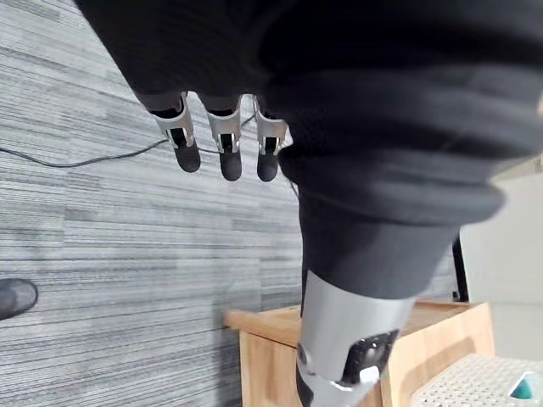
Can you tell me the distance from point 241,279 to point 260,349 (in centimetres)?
18.5

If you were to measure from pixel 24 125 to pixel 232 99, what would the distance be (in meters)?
0.60

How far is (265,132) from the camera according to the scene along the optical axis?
6.31 inches

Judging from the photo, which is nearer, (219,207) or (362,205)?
(362,205)

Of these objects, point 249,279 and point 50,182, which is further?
point 249,279

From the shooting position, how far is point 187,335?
0.58 meters

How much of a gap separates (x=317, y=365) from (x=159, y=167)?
24.74 inches

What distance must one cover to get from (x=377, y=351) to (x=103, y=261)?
0.60m

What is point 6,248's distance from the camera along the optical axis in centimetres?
44.7

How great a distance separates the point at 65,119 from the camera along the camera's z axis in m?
0.53

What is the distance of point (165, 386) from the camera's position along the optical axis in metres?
0.54

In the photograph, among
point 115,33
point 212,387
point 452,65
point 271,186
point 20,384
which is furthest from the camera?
point 271,186

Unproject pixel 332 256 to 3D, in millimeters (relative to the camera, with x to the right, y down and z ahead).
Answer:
(13, 11, 62)

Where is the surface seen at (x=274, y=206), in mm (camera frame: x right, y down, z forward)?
(-13, -15, 789)

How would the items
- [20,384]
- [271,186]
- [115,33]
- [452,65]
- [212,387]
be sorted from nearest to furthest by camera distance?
[452,65]
[115,33]
[20,384]
[212,387]
[271,186]

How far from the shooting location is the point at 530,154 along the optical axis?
5.0cm

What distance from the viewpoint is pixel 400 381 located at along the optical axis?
1.127 ft

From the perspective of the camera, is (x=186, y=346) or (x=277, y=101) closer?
(x=277, y=101)

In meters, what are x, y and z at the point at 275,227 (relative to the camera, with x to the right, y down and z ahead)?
(-0.010, 0.050, 0.779)

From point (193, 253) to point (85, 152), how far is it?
314 millimetres

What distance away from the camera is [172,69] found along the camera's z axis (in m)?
0.07

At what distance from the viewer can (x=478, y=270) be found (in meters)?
1.63
